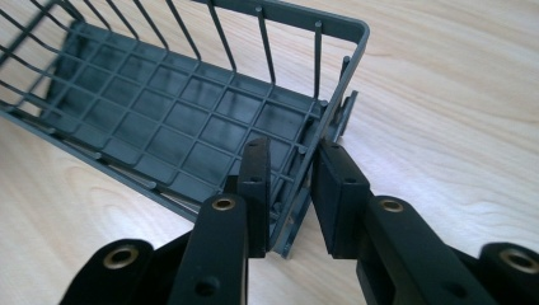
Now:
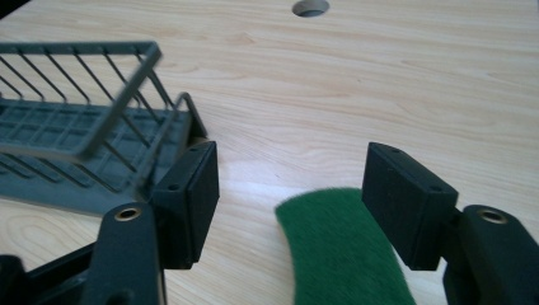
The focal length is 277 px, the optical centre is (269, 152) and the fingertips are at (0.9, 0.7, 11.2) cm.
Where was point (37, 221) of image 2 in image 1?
[119, 202]
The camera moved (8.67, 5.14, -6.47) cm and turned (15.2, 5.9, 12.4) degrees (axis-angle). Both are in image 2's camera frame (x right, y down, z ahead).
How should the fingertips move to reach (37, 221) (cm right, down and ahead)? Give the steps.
In image 1: (119, 202)
Lens distortion: small
With the camera's turn undone = (119, 202) rotated by (-15.2, -5.9, -12.4) degrees = (86, 332)
Disparity in y = 332 - 221 = 111 px
Pixels from centre = 332 - 152 = 180 px
Depth = (focal length * move down - pixels from centre * move ahead) / disparity = (277 * 5.14 - 180 * (-6.47)) / 111 = (1423.78 - (-1164.6)) / 111 = 2588.38 / 111 = 23.3 cm
Right of the camera ~ -19.7 cm
Down from the camera ~ 5.9 cm
Offset = (right, down, depth) - fingertips = (-19.7, 5.9, 23.3) - (0.9, 0.7, 11.2) = (-20.6, 5.2, 12.1) cm
Is that point where the fingertips would close? no
